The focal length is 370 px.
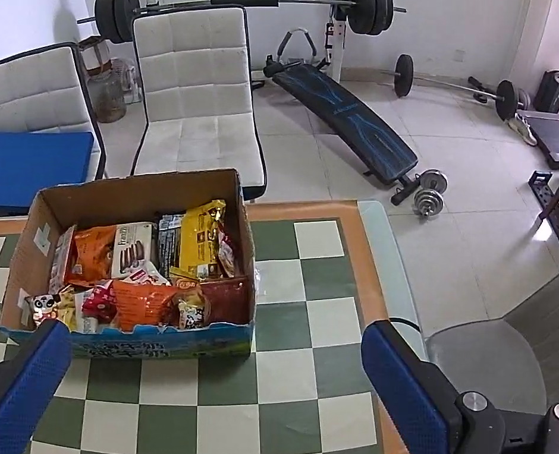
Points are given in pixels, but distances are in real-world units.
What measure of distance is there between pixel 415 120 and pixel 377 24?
2.290ft

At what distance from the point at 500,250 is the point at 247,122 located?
127.3 cm

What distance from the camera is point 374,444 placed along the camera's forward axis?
40.3cm

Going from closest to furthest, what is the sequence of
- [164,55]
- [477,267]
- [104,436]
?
[104,436] → [164,55] → [477,267]

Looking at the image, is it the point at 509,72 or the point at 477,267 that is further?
the point at 509,72

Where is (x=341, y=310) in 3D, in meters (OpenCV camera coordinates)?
(0.093, 0.120, 0.523)

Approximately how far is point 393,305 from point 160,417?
36.5 cm

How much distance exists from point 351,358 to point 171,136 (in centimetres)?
99.7

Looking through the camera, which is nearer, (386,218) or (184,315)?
(184,315)

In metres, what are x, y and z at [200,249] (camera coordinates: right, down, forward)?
(-0.111, 0.032, 0.512)

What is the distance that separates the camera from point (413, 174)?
1.747m

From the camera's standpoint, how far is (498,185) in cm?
176.9

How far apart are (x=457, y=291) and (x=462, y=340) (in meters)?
0.658

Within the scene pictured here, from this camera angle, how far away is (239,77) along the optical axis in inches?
46.99

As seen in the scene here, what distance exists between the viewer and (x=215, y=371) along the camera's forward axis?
45.6cm

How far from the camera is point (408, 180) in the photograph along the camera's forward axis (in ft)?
5.441

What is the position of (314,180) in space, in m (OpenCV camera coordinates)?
(0.165, -0.209, 1.680)

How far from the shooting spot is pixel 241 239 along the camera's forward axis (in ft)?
1.739

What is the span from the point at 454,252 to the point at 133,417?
4.716ft

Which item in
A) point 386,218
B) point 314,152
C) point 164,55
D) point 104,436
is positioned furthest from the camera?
point 314,152

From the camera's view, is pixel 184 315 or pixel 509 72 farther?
pixel 509 72

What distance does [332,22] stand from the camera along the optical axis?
5.633 feet

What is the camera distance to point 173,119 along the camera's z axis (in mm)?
1266
